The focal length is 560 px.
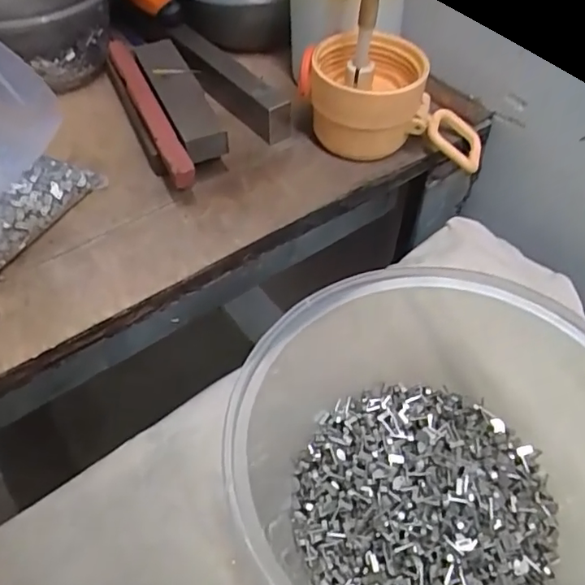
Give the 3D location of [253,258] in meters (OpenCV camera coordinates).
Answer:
(-0.021, -0.018, 0.300)

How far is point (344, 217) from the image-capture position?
13.00 inches

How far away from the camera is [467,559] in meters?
0.205

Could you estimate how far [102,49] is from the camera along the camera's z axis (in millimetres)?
371

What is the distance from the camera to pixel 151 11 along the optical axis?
15.54 inches

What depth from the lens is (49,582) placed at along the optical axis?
0.216m

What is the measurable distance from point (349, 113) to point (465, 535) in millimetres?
209

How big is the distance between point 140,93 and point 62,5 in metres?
0.062

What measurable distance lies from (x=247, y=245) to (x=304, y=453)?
11.2cm

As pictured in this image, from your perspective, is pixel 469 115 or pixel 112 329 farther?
pixel 469 115

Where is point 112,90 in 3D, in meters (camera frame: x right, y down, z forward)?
(-0.122, -0.137, 0.378)

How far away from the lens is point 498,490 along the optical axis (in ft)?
0.703

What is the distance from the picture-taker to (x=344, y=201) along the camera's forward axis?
0.312 meters

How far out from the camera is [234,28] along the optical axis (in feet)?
1.258

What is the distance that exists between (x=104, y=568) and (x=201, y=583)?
3.9 centimetres

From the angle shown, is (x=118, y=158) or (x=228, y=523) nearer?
(x=228, y=523)

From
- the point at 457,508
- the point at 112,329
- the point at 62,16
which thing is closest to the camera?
the point at 457,508

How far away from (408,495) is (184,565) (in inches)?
3.60

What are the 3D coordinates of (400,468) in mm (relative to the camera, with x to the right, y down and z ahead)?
(42, 69, 219)

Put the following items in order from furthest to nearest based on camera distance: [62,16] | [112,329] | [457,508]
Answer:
[62,16] → [112,329] → [457,508]

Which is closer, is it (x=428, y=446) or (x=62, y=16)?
(x=428, y=446)

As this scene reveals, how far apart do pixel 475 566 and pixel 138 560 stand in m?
0.129

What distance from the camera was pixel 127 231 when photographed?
0.977 feet
